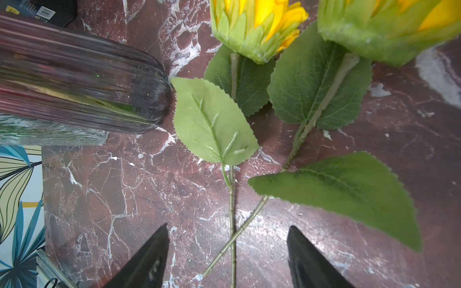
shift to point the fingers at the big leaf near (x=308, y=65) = 6.0 centimetres right and 8.1 centimetres up.
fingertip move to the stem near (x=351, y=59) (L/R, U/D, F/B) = 8.3 centimetres right, 8.6 centimetres up and 5.8 centimetres forward.
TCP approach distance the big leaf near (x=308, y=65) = 7.1 centimetres.
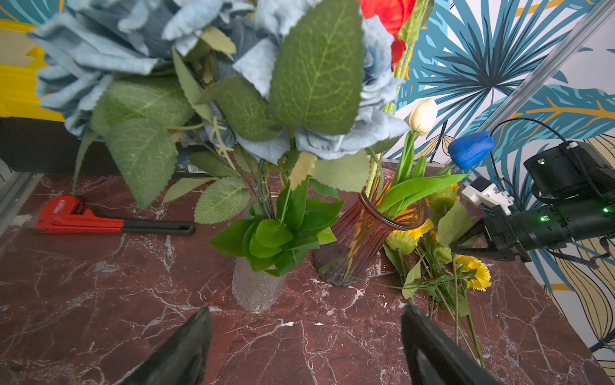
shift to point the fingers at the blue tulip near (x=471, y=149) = 18.4 centimetres right and 1.9 centimetres up.
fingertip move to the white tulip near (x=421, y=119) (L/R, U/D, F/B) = 15.3 centimetres right, 3.9 centimetres up and 23.4 centimetres forward.
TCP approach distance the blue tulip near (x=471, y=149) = 17.2 centimetres.
